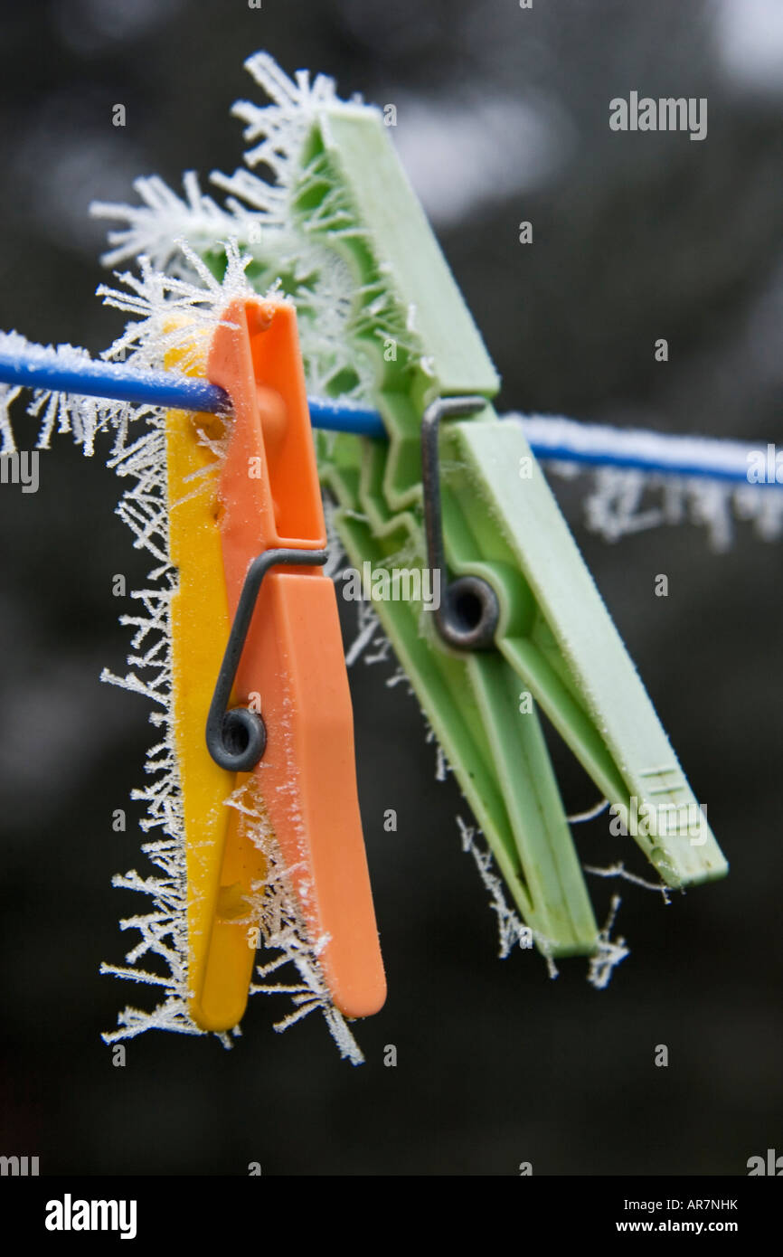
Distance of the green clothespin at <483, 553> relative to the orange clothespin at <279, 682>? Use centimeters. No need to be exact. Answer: Roughly 4 cm.
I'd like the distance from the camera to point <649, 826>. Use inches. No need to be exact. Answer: I'd estimate 6 in.
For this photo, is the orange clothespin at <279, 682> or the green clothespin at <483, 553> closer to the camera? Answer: The orange clothespin, I think.
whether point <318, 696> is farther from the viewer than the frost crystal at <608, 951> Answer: no
